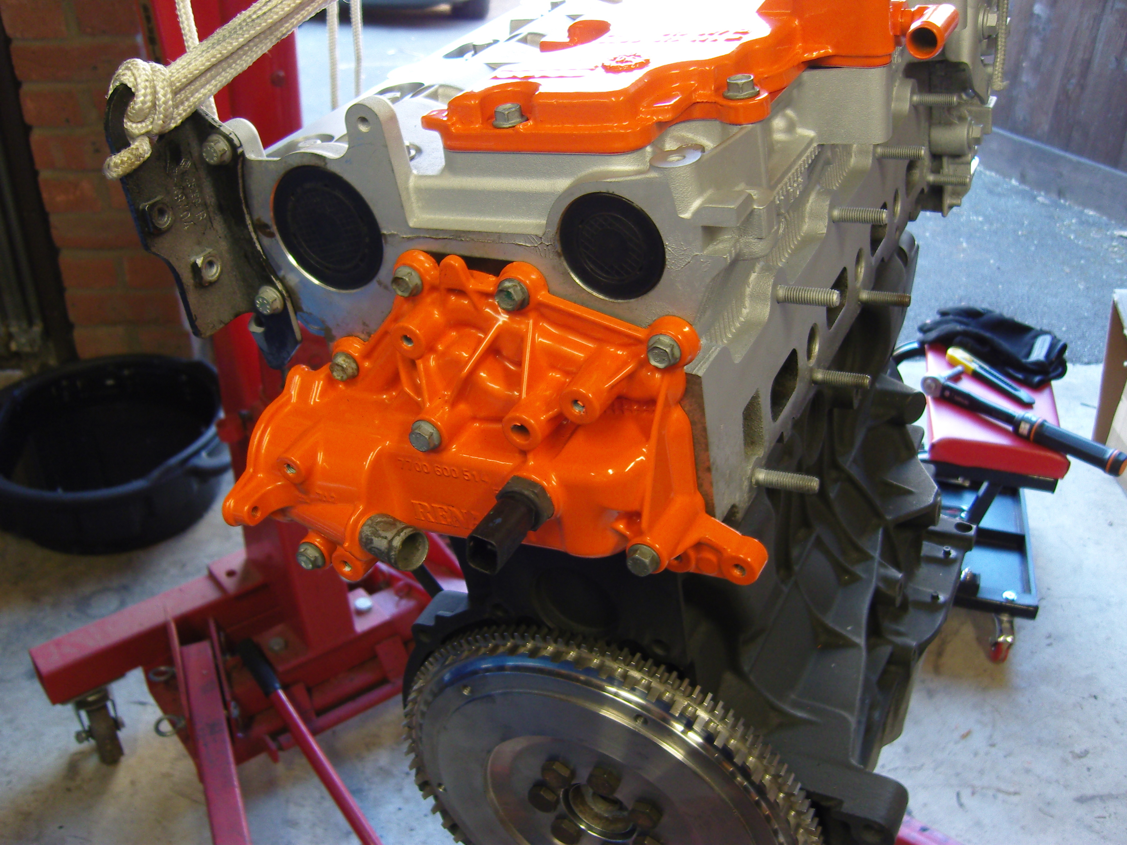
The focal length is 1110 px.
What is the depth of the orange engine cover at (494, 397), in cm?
44.7
